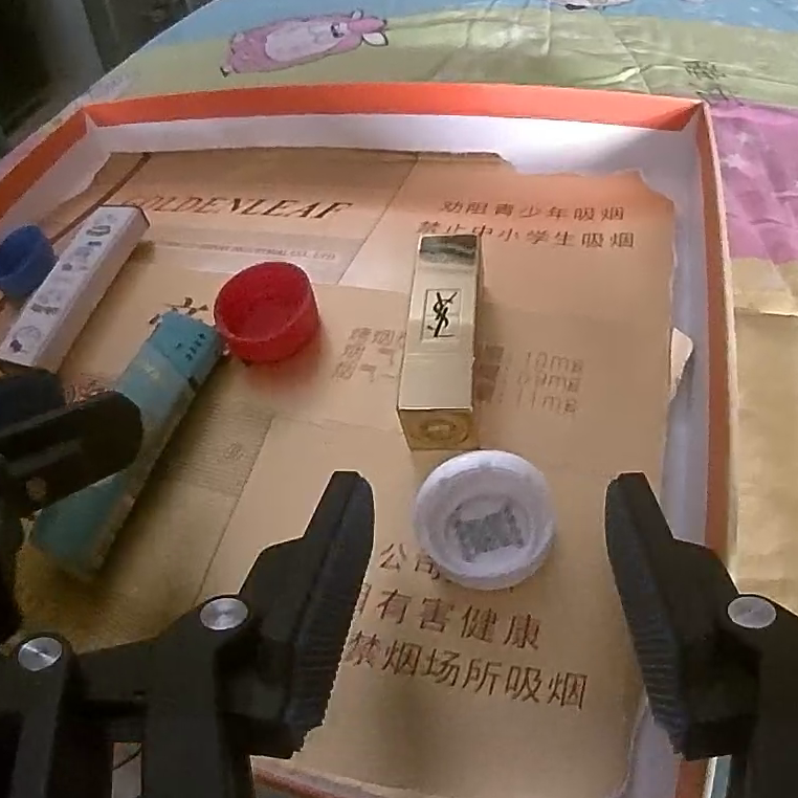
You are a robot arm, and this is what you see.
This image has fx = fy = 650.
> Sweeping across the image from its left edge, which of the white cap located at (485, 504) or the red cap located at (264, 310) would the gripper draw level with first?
the red cap
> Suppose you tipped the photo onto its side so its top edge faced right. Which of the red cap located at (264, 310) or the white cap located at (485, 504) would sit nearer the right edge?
the red cap
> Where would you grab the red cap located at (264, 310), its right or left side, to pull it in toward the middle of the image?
right
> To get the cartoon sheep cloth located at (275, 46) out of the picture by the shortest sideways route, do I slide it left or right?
left
